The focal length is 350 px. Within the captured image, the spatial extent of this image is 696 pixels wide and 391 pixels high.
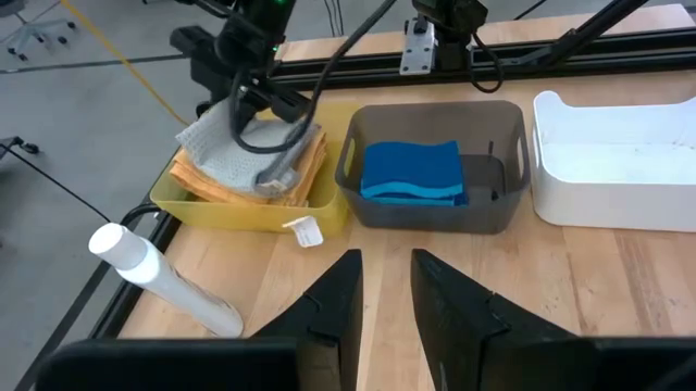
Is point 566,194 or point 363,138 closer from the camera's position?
point 566,194

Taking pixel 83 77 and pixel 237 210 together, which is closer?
pixel 237 210

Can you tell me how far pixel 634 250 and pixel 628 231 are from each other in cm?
2.2

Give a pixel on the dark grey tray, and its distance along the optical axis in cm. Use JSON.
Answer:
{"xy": [432, 204], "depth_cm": 36.7}

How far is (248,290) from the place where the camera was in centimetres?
41.5

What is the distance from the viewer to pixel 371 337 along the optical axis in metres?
0.35

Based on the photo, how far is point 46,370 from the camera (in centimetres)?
3.6

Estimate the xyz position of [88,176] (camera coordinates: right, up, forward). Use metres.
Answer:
(-1.602, 0.139, 2.129)

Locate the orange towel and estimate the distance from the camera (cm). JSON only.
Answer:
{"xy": [221, 193], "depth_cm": 44.9}

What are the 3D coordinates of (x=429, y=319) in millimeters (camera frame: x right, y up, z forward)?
(20, -30, 88)

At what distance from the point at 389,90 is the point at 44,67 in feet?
14.13

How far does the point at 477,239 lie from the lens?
39.6cm

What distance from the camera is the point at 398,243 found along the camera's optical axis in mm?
413

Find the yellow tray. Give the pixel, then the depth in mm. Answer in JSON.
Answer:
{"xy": [249, 206], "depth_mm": 413}

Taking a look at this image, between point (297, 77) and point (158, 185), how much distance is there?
1.046 feet

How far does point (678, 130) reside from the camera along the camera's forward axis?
40.3cm

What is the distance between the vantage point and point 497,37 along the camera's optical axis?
0.62m

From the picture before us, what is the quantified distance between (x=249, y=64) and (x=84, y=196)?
217.1 cm

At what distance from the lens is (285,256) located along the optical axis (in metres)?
0.43

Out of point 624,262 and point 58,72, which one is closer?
point 624,262
